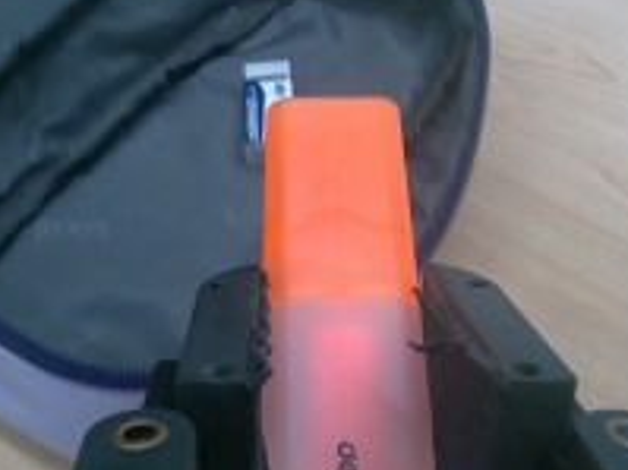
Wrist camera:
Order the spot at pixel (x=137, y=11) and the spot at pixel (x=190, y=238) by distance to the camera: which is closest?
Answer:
the spot at pixel (x=190, y=238)
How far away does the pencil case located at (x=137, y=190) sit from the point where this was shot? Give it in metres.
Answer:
0.235 meters
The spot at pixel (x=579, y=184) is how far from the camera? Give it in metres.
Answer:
0.247 meters
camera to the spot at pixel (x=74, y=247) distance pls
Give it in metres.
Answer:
0.218 meters
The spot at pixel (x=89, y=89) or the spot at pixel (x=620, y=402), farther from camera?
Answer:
the spot at pixel (x=89, y=89)
